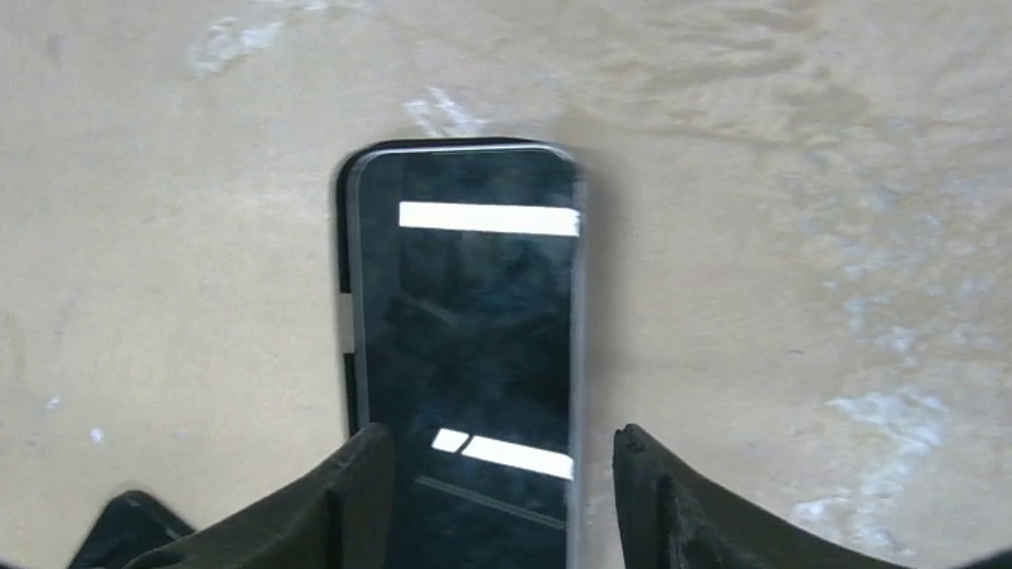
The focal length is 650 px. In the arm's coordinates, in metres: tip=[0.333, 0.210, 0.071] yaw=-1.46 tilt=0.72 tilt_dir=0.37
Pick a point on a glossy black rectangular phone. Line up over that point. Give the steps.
Glossy black rectangular phone: at (470, 345)
Going straight down, the gripper lands at: (540, 388)
Gap right in the image: about -0.021 m
Gap up in the image: about 0.013 m
Image right, in the arm's axes = (cos(yaw), sin(yaw)) = (cos(-1.46), sin(-1.46)) = (0.111, -0.994)
Image up, in the arm's axes = (-sin(yaw), cos(yaw)) = (0.994, 0.111)
Move = gap right * image right + gap up * image up = -0.021 * (0.111, -0.994) + 0.013 * (0.994, 0.111) = (0.011, 0.022) m
New position = tip + move = (0.333, 0.210) + (0.011, 0.022) = (0.344, 0.232) m
Distance to move = sqrt(0.011^2 + 0.022^2) = 0.025 m
Lined up before the move (within 0.02 m)? 0.025 >= 0.02, so no
